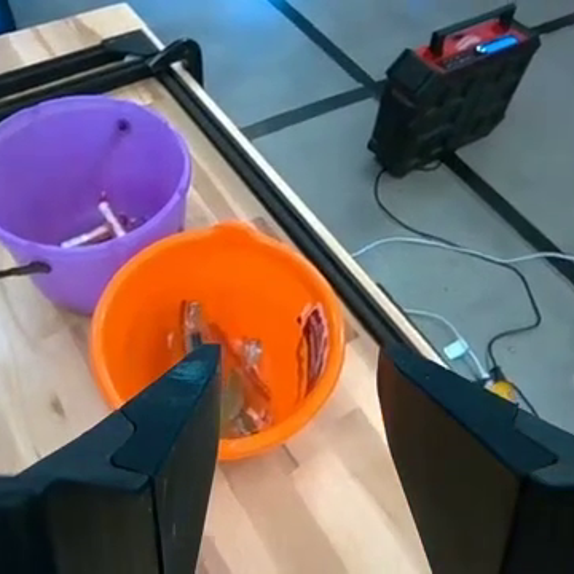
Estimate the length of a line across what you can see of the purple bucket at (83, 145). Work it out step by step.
True size ≈ 18.4 cm
Edges: (42, 290), (109, 98)
Apparent size = √((109 − 42)² + (290 − 98)²) = 203 px
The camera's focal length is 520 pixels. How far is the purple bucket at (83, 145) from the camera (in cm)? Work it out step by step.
Depth = focal length × true size / apparent size = 520 × 18.4 / 203 = 47.1 cm
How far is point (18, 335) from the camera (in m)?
0.48
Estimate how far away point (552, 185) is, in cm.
181.3
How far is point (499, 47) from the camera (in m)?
1.56
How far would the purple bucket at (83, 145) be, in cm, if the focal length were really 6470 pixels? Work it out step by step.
Depth = focal length × true size / apparent size = 6470 × 18.4 / 203 = 586.4 cm
